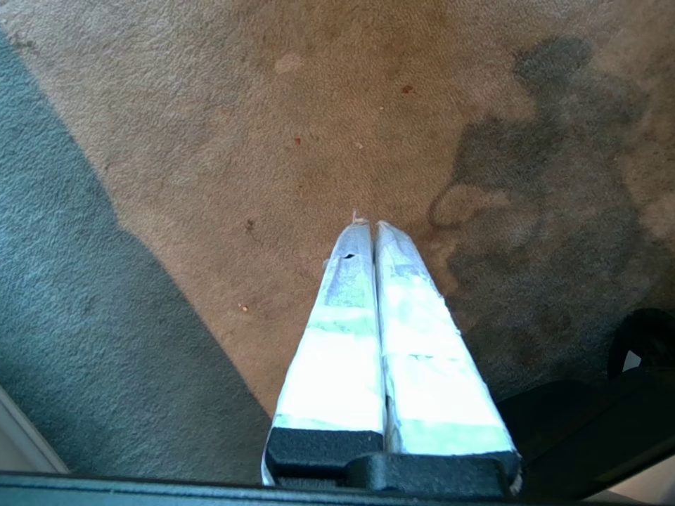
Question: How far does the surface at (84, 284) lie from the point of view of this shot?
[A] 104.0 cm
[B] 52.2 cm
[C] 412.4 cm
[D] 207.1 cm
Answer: B

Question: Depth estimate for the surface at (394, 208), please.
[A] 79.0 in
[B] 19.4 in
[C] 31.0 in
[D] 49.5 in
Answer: B

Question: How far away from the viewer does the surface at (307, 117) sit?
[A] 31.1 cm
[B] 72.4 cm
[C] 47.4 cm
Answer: C

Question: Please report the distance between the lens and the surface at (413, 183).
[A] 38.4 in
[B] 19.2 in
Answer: B

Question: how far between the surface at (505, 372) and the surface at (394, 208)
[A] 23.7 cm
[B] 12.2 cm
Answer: A

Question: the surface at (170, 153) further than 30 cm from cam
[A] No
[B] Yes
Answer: B

